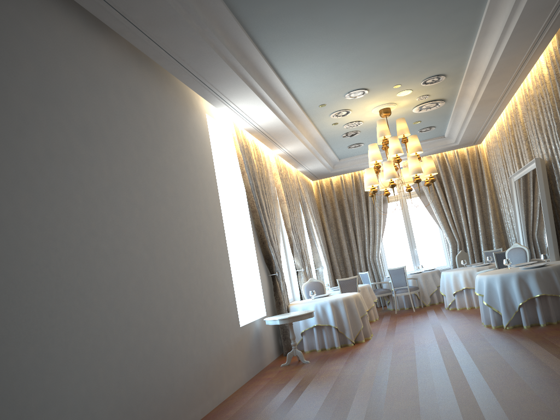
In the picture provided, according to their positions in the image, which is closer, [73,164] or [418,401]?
[73,164]

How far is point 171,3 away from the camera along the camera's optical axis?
4572 mm

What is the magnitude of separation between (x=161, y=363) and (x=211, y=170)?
10.6 feet

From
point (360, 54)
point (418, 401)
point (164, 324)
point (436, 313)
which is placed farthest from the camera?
point (436, 313)

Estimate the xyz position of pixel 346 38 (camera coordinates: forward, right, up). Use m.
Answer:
(6.42, 0.88, 2.28)

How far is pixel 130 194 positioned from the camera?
16.1 feet

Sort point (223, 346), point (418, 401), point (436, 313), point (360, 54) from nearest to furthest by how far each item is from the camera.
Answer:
point (418, 401), point (223, 346), point (360, 54), point (436, 313)

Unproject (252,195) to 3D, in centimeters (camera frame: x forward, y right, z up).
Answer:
(863, -48, 26)

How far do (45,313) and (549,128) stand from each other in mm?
8191

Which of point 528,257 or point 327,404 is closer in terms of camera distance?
point 327,404

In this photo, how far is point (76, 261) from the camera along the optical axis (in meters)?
3.89

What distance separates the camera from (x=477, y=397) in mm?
4423

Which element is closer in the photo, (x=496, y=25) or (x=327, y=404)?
(x=327, y=404)

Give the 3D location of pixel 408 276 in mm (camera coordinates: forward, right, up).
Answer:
(12432, 3301, -1717)

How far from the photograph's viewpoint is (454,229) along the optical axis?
1368 cm

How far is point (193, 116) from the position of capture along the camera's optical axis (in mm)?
7014

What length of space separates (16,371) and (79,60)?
9.19ft

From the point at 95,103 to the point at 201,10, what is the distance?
4.78ft

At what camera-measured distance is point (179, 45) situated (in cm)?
532

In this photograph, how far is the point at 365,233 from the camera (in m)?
14.4

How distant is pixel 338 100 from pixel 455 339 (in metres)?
4.51

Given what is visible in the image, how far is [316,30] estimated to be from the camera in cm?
609

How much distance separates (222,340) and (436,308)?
22.1 ft
